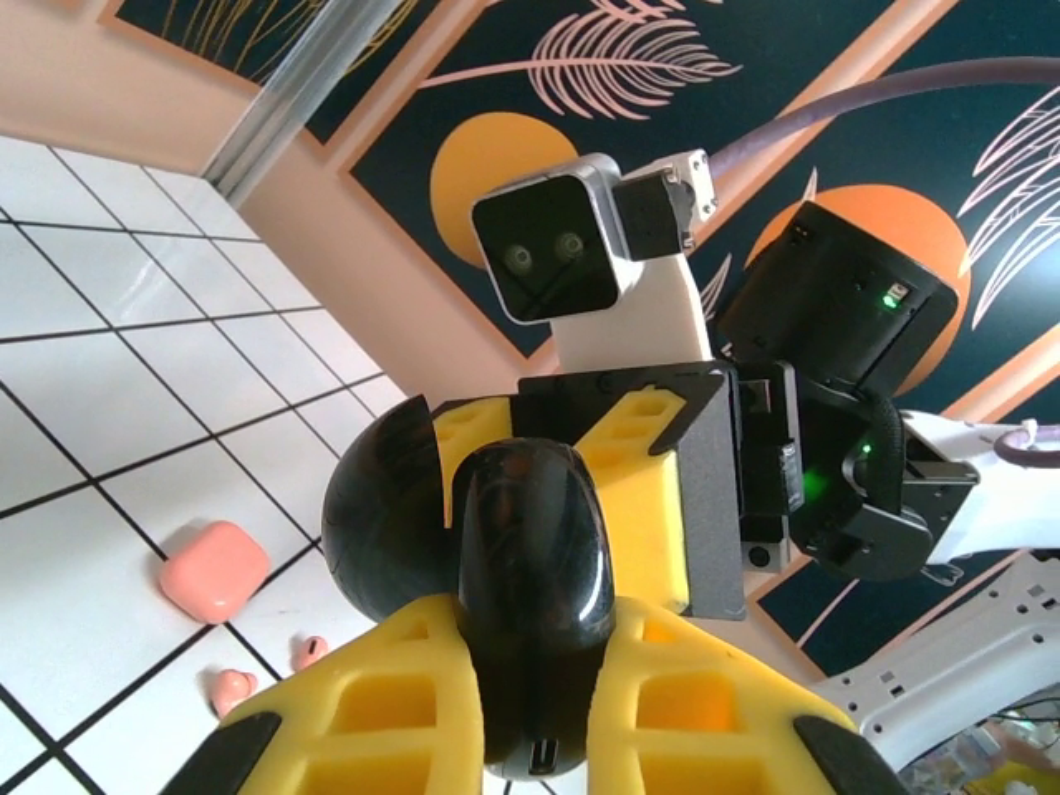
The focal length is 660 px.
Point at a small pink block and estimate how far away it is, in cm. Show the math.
Pixel: (211, 578)
Opposite edges: (181, 607), (250, 538)
Apparent size = sqrt((250 - 181)^2 + (607 - 538)^2) = 98 px
Real size: about 5.1 cm
Distance from the camera = focal length * real size / apparent size = 660 * 5.1 / 98 = 34.3 cm
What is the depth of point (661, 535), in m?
0.13
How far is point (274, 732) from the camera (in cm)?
6.1
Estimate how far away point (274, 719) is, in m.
0.06
